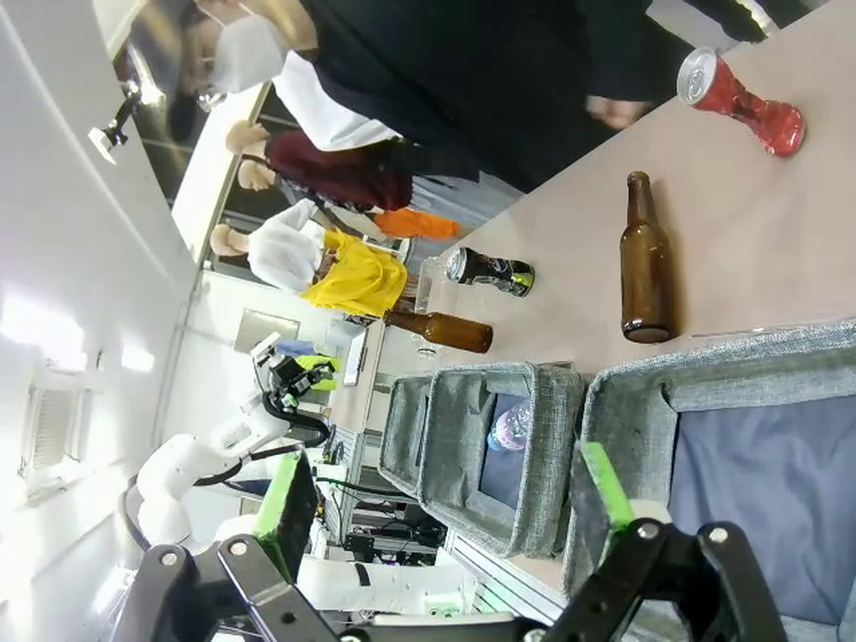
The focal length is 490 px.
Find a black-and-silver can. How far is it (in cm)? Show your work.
Location: (468, 268)
Edges: (449, 261), (533, 282)
Apparent size = sqrt((533 - 449)**2 + (282 - 261)**2) = 87 px
Real size ~ 13.7 cm
Depth = focal length * real size / apparent size = 490 * 13.7 / 87 = 77.2 cm
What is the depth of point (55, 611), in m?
2.070
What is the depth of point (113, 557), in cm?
314.0
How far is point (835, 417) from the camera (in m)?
0.250
